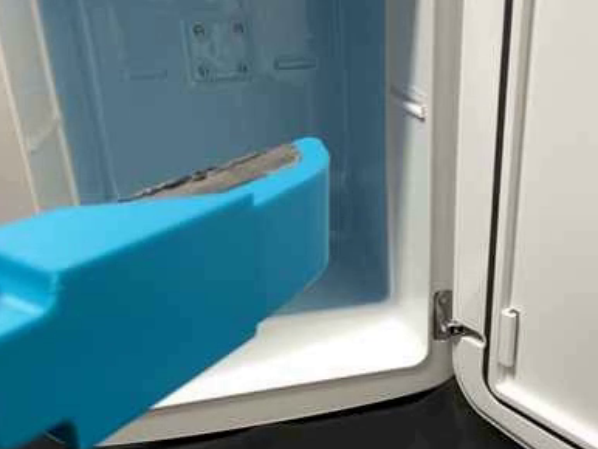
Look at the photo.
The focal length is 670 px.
Work out how far the point at 462,421 is from the camera's viewpoint. A rough figure will do. Tell me briefly.
=> 41 centimeters.
which one closer to camera, the point at 597,96 or the point at 61,23? Answer in a sentence.
=> The point at 597,96 is closer to the camera.
Measure the straight-line distance from the point at 538,400 to the point at 462,421. A rough figure will do. Tell me briefly.
=> Around 6 centimeters, point to point.
In this photo, does the point at 157,39 lie less than 77 centimeters from the point the shot was taken from?
=> Yep.
How far does the point at 597,96 sit from the point at 61,23? A rough figure will do. Tell me briefly.
=> About 37 centimeters.
Can you estimate how far the point at 157,39 is from the point at 363,390? A rough figure will do. Answer in a sentence.
=> It comes to 30 centimeters.
